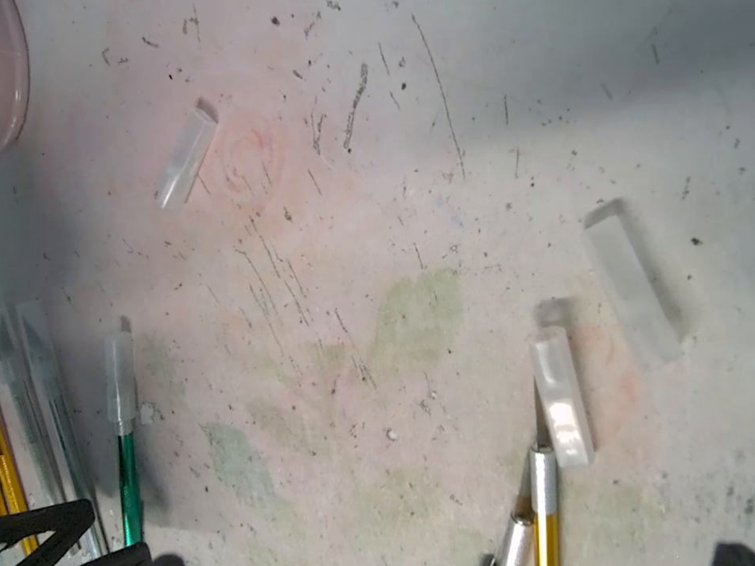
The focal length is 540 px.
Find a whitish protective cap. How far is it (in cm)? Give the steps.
Location: (184, 166)
Edges: (166, 208), (205, 111)
Apparent size = √((205 - 166)² + (208 - 111)²) = 105 px
Actual size ≈ 4.6 cm
Distance from the camera = focal length · actual size / apparent size = 540 · 4.6 / 105 = 23.7 cm
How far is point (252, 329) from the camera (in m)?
0.229
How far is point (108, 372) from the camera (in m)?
0.271
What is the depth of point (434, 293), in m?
0.187
